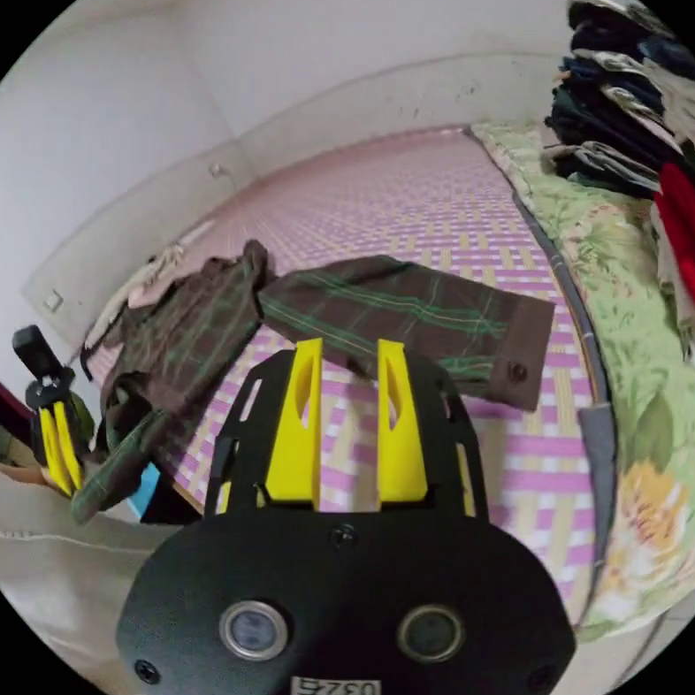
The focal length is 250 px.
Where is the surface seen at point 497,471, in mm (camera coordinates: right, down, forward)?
(104, 87, 143)

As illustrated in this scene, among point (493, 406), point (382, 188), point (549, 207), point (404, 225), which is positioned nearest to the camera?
point (493, 406)

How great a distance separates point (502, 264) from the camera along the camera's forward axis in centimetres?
27.2

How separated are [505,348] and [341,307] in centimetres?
18.6

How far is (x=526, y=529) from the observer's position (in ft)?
0.362

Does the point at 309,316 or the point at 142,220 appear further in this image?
the point at 142,220

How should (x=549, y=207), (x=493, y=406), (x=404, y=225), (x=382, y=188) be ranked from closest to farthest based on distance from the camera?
(x=493, y=406) → (x=549, y=207) → (x=404, y=225) → (x=382, y=188)

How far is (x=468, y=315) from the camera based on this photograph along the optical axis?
228 millimetres

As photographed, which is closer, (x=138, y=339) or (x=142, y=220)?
(x=138, y=339)

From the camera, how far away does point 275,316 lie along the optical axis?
1.087 feet

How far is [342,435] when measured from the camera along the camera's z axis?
204 millimetres

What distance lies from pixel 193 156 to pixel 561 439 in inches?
90.39

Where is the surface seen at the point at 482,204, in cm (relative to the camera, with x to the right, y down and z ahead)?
(26.6, -28.1, 40.1)

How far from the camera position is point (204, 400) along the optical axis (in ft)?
0.944

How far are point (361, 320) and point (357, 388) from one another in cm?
8.2

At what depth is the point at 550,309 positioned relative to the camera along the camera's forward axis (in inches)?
7.68

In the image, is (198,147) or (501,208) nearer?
(501,208)

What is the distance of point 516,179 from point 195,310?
2.451 feet

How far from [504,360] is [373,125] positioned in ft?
6.251

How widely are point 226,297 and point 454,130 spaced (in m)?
1.713

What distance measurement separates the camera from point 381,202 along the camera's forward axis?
1.812 ft

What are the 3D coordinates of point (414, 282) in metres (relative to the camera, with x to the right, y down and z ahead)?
(0.079, -0.077, 0.283)

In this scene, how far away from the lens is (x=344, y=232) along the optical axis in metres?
0.492
